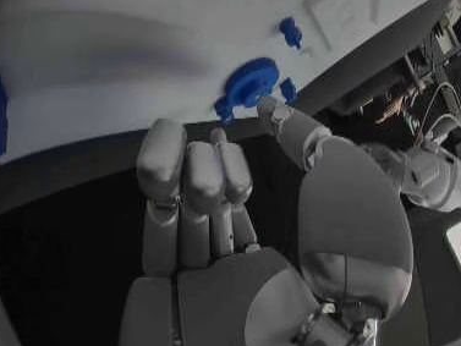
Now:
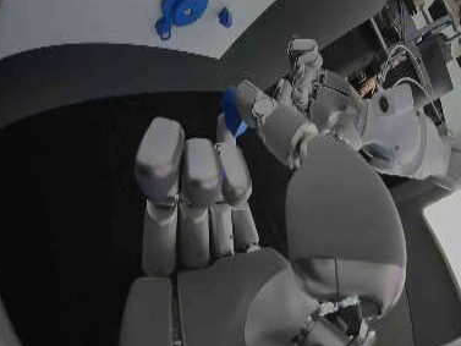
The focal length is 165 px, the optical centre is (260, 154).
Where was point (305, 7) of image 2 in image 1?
[356, 62]
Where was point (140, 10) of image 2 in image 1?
[200, 93]
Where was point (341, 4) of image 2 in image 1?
[386, 52]
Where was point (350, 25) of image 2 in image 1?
[387, 63]
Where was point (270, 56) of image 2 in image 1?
[313, 104]
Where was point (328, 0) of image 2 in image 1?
[377, 52]
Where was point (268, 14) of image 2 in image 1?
[324, 75]
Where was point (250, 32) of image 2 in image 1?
[303, 92]
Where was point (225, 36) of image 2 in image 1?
hidden
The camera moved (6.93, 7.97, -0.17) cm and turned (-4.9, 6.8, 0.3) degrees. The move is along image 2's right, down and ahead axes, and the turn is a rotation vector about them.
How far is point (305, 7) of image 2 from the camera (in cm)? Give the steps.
Same point in image 1: (356, 62)
Lens distortion: too large to triangulate
Depth by eye ≈ 30.9 cm
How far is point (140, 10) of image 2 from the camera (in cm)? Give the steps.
Same point in image 1: (200, 93)
Lens distortion: too large to triangulate
Depth by eye ≈ 13.7 cm
